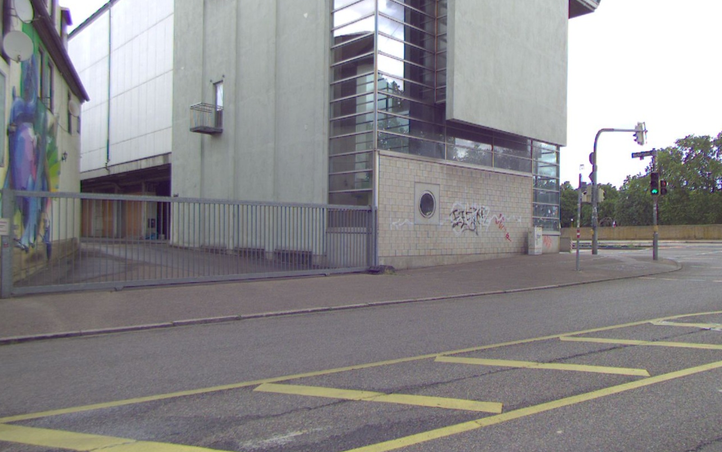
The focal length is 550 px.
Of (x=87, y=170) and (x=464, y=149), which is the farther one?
(x=87, y=170)

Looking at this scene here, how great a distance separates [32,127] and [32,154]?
724 millimetres

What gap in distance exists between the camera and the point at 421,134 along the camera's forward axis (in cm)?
1916

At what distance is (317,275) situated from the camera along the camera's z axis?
1486cm

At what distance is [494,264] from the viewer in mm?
17616

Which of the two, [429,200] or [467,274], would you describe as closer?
[467,274]

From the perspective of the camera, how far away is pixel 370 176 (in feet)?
57.5

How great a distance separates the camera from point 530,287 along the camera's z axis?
12924mm

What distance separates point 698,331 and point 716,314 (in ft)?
5.21

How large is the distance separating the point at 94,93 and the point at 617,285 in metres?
39.5

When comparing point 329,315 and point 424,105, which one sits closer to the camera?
point 329,315

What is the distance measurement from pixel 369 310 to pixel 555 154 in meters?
18.9

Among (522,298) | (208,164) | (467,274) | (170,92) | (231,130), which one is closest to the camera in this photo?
(522,298)

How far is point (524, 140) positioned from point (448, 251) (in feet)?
22.4

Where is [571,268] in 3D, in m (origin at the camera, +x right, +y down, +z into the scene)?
(6.36, 1.23, 16.55)

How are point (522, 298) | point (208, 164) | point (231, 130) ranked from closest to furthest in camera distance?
point (522, 298) < point (231, 130) < point (208, 164)

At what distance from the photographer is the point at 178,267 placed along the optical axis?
1601cm

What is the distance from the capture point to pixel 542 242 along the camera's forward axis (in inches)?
978

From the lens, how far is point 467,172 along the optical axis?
20.9 meters

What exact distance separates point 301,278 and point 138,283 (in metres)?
3.78

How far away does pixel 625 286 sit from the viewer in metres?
12.3

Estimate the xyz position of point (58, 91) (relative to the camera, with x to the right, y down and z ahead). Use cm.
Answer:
(-1068, -460, 1996)

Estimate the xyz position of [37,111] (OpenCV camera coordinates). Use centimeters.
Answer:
(-927, -316, 1620)
